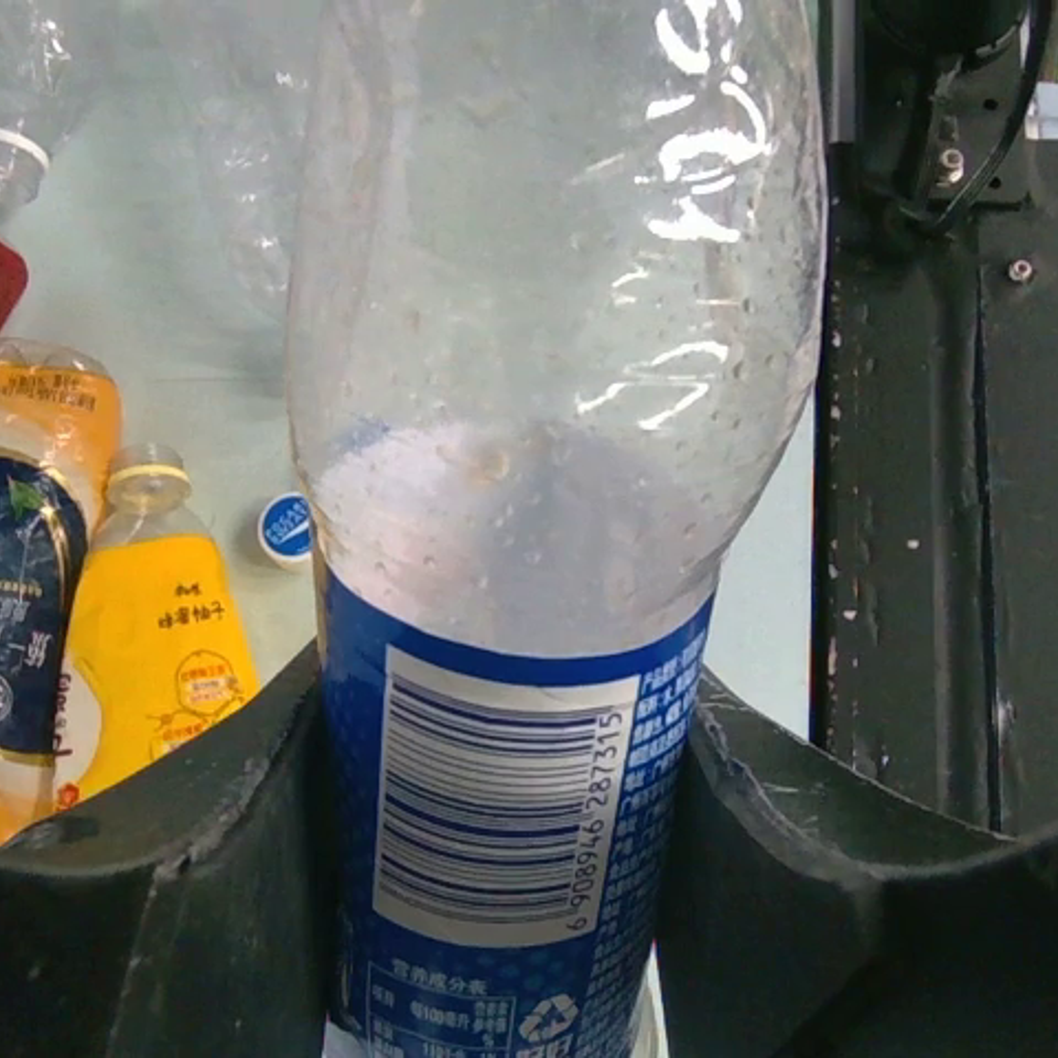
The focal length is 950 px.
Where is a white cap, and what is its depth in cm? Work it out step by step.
Position in the image: (287, 538)
Opposite edges: (284, 494), (284, 565)
Apparent size = 565 - 494 = 71 px
True size: about 2.8 cm
Depth = focal length * true size / apparent size = 950 * 2.8 / 71 = 37.5 cm
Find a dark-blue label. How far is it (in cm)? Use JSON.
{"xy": [508, 754], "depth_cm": 8.6}
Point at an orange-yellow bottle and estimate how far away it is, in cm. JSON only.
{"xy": [20, 424], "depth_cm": 34.9}
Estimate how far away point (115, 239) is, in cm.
42.9
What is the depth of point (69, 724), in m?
0.322
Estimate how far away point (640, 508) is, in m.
0.078
